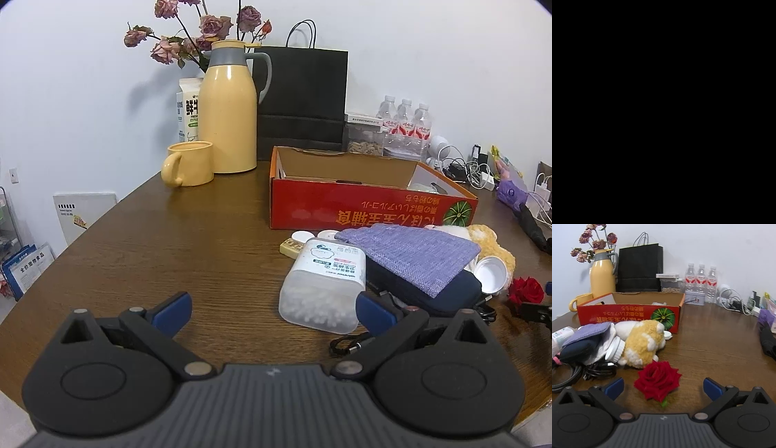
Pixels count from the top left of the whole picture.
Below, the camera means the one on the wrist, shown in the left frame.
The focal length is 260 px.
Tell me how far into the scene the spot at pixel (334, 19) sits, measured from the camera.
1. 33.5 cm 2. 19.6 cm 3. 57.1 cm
3
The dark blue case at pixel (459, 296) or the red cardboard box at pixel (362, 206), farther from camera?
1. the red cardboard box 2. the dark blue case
1
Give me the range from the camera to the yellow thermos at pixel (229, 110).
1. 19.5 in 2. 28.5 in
1
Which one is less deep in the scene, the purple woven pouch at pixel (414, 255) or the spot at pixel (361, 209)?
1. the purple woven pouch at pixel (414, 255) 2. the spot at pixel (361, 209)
1
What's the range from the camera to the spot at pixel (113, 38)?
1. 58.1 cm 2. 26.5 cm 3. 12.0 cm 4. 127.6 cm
1
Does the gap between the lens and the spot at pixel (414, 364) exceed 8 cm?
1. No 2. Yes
1
